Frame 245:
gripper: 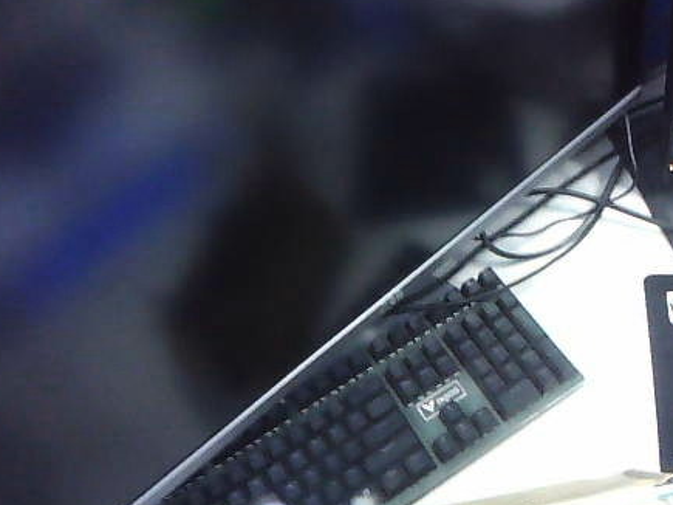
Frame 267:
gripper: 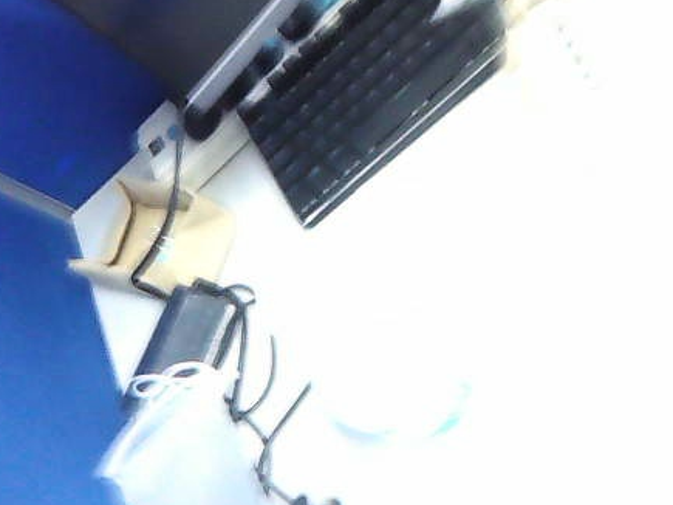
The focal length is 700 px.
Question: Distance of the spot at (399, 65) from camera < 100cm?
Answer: yes

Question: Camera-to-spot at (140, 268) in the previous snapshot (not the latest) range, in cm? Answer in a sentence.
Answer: The scene depth at the spot at (140, 268) in the previous snapshot (not the latest) is 38.4cm.

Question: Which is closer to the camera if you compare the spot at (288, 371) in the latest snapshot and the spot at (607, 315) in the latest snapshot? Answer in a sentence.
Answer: Out of the spot at (288, 371) in the latest snapshot and the spot at (607, 315) in the latest snapshot, closest to the camera is the spot at (607, 315) in the latest snapshot.

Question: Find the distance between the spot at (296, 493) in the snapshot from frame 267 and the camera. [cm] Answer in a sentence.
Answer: The camera sees the spot at (296, 493) in the snapshot from frame 267 at a depth of 50.2cm.

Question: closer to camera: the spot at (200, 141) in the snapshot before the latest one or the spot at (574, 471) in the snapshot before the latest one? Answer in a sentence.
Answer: Of the two, the spot at (200, 141) in the snapshot before the latest one and the spot at (574, 471) in the snapshot before the latest one, the one nearest the camera is the spot at (200, 141) in the snapshot before the latest one.

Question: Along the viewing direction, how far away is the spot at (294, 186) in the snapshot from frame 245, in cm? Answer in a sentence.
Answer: The spot at (294, 186) in the snapshot from frame 245 is at a depth of 42.0cm.

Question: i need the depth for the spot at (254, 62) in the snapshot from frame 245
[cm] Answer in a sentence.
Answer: The z-distance from the camera to the spot at (254, 62) in the snapshot from frame 245 is 35.6cm.

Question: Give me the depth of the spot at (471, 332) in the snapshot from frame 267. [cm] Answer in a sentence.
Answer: The z-distance from the camera to the spot at (471, 332) in the snapshot from frame 267 is 47.4cm.

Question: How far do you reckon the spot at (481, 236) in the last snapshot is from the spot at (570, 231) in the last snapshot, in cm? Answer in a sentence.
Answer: distance from the spot at (481, 236) in the last snapshot to the spot at (570, 231) in the last snapshot is roughly 6.3cm

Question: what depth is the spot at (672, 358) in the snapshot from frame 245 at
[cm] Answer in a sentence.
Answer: From the look of it, the spot at (672, 358) in the snapshot from frame 245 is 60.6cm from the camera.

